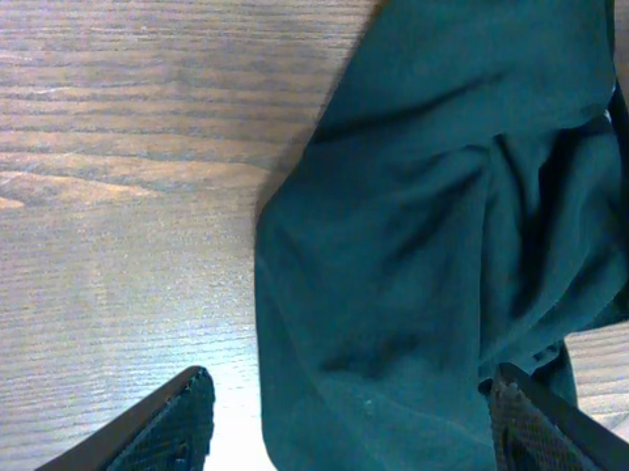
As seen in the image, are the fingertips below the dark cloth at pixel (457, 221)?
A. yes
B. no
A
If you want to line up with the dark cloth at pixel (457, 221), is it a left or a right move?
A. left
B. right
B
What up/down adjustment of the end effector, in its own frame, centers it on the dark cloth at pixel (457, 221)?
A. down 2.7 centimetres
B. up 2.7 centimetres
A
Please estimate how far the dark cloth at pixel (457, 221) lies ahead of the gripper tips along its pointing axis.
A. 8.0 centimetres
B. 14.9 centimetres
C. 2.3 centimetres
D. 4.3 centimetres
B
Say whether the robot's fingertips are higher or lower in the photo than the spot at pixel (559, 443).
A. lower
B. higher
B
